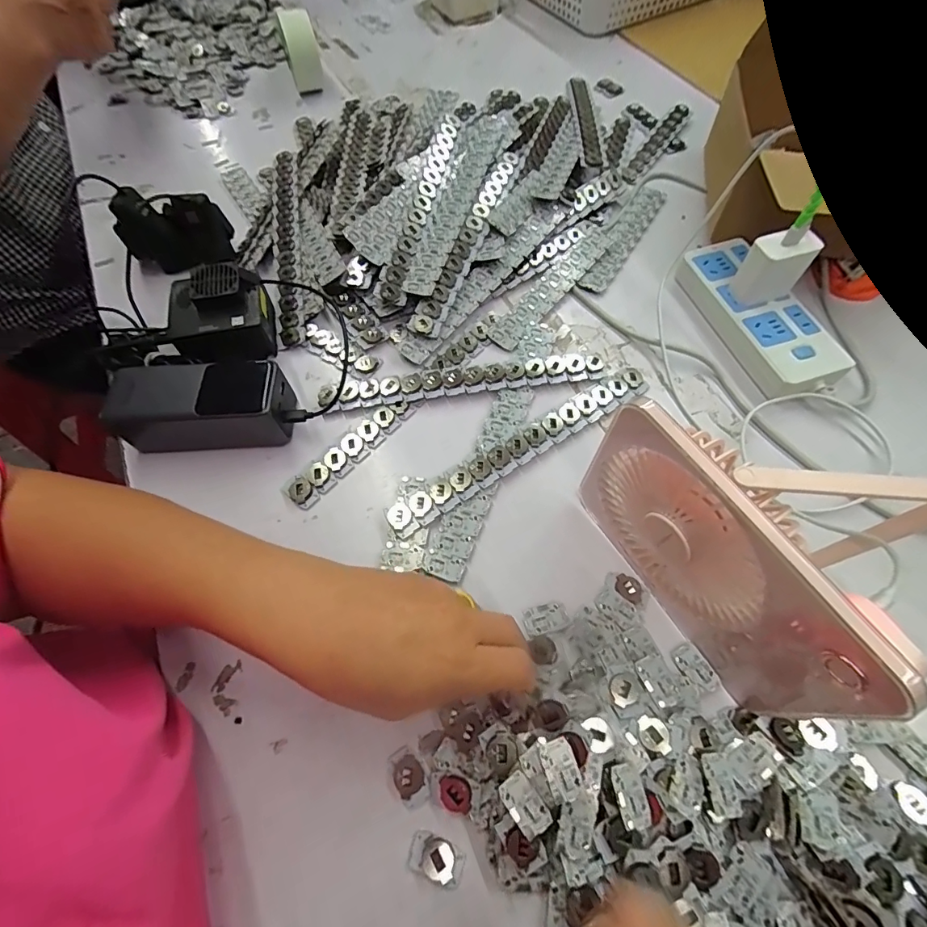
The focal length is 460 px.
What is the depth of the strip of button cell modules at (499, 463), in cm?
37.2
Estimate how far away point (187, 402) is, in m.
0.346
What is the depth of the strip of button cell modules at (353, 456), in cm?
37.9
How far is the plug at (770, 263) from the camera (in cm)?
39.2
